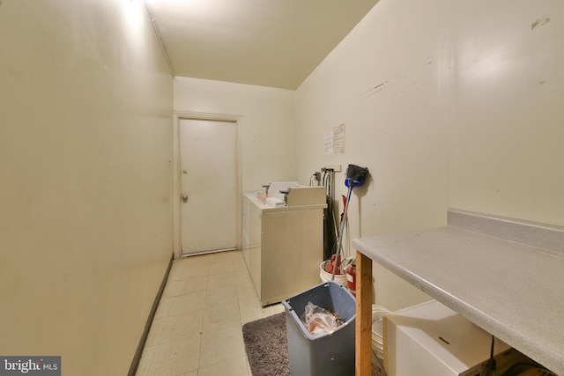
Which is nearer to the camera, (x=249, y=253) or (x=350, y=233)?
(x=350, y=233)

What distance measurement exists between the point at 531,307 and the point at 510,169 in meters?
0.68

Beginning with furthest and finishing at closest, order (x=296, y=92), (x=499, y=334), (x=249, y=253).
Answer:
(x=296, y=92) → (x=249, y=253) → (x=499, y=334)

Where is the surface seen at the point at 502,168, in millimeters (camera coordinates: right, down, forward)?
(913, -80, 829)

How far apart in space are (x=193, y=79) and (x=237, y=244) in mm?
2332

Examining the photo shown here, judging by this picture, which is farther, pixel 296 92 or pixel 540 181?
pixel 296 92

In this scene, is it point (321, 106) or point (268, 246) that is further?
point (321, 106)

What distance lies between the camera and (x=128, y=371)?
3.55ft

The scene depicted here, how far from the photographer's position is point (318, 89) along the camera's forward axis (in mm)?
2328

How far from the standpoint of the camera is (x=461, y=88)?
0.95 meters

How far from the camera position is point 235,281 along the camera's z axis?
2.14 m

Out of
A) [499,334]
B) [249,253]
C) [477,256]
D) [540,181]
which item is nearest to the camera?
[499,334]

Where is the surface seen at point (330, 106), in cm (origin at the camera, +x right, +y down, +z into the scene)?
(50, -84, 208)

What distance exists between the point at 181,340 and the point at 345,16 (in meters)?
2.70

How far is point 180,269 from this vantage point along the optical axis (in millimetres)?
2414

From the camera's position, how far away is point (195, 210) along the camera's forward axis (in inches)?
109

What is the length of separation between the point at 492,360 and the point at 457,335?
85mm

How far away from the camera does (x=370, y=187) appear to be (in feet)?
5.04

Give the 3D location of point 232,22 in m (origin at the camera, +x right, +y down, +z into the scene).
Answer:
(-0.41, -1.38, 1.67)

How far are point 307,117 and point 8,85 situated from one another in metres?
2.44

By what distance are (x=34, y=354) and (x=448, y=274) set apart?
3.58 feet

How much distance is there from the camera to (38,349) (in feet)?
1.74

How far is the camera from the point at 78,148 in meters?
0.72
